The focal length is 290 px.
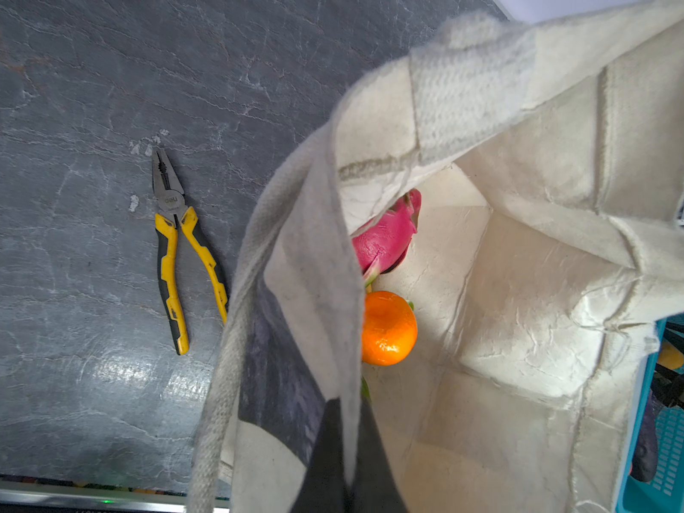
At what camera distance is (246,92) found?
0.297 m

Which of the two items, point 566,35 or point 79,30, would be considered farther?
point 79,30

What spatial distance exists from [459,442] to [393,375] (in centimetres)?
8.7

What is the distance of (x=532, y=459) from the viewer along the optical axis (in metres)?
0.254

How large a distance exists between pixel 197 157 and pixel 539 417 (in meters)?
0.400

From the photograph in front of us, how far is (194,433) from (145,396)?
0.060 m

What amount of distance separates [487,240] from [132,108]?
0.374 m

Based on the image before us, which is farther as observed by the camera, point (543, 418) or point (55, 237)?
point (543, 418)

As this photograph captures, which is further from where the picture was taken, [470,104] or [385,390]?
[385,390]

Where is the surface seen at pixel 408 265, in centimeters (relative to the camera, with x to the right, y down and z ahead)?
(8.0, 1.0, 35.0)

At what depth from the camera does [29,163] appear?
23.1 centimetres

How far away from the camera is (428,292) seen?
1.147 ft

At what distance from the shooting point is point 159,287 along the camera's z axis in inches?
10.67

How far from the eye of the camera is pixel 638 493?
0.564 metres

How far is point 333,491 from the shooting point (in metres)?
0.062

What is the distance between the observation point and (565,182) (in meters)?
0.162

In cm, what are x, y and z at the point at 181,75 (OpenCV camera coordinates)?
(-15.4, -16.3, 27.2)
